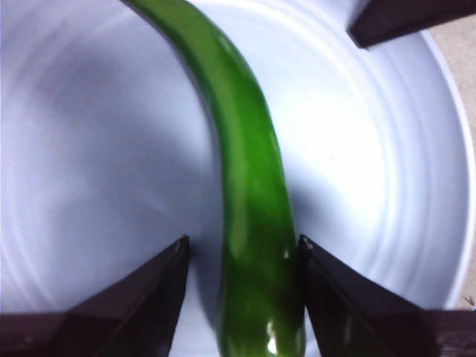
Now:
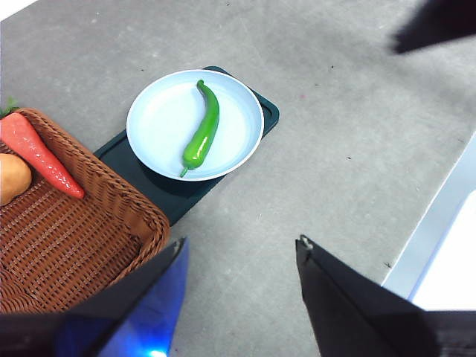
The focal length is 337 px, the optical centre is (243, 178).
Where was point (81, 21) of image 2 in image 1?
out of view
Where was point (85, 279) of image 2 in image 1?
out of view
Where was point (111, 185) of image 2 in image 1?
out of view
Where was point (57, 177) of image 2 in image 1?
out of view
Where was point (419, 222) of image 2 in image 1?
out of view
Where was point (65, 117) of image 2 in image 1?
out of view
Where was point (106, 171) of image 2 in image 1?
out of view
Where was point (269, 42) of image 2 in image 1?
out of view
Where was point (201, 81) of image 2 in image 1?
out of view
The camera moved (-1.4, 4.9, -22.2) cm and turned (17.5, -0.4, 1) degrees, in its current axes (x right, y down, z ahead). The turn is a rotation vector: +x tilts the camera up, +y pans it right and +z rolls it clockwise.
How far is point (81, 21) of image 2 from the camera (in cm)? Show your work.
Same point in image 1: out of view, so can't triangulate
Estimated depth ≈ 62.1 cm
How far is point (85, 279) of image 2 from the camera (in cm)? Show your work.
Same point in image 1: out of view, so can't triangulate
Estimated depth ≈ 39.8 cm
